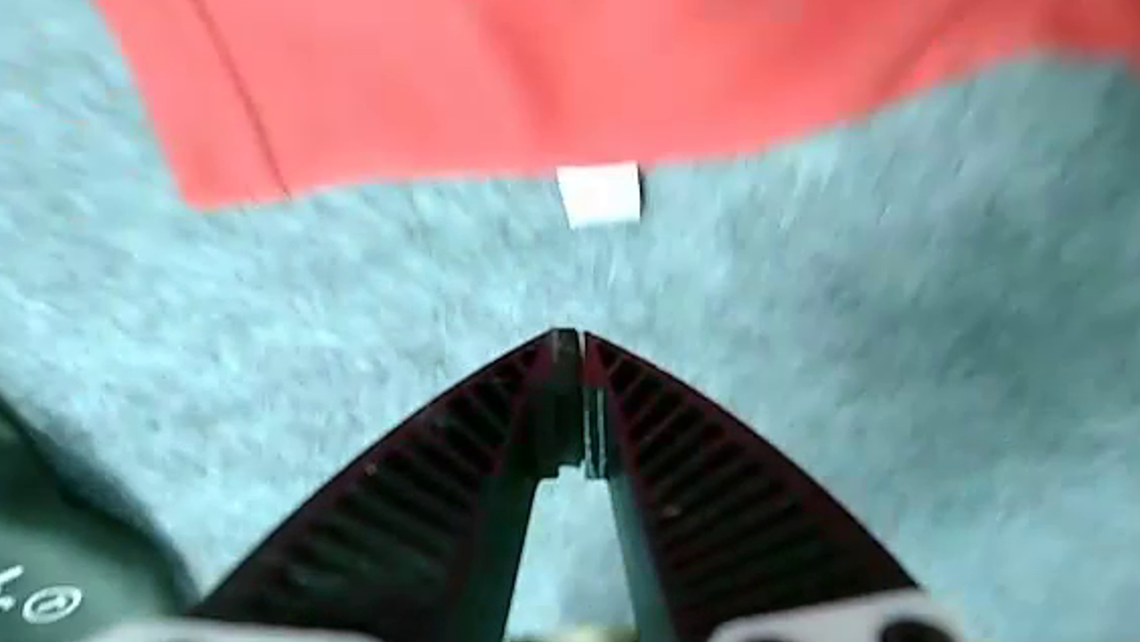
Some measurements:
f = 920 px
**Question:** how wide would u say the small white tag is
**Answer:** The small white tag: about 0.6 inches.

